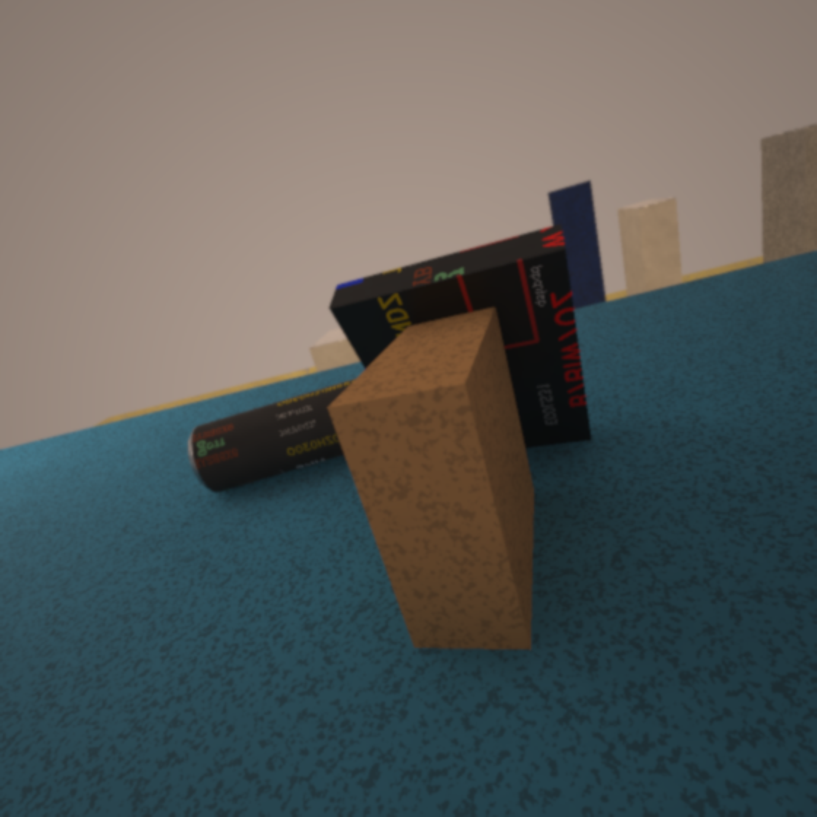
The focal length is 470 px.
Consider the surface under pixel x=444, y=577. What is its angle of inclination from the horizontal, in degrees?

~90°

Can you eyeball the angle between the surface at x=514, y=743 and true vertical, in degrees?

~90°

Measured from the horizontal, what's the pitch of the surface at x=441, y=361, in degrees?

~0°

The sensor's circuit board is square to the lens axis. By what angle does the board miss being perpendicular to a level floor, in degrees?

~20°

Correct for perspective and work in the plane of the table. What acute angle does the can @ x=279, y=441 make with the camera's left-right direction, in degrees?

~6°

